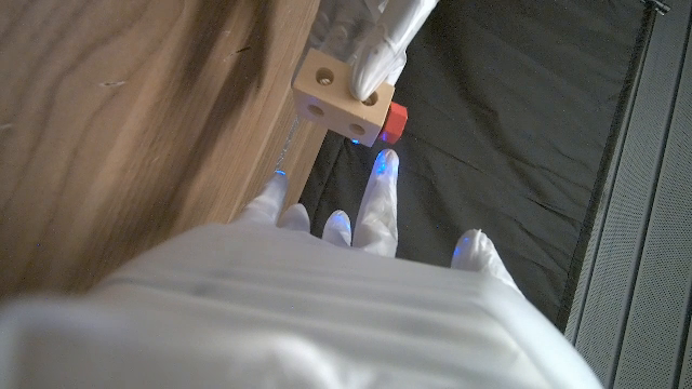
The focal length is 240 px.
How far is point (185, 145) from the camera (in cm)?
18.9
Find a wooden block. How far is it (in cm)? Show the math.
Pixel: (328, 106)
Endpoints: (297, 77), (385, 118)
Span in the image = √((385 − 297)² + (118 − 77)²) = 97 px
True span ≈ 6.2 cm
Depth = focal length × true span / span in the image = 240 × 6.2 / 97 = 15.3 cm
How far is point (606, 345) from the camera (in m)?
1.065
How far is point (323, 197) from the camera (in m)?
0.653
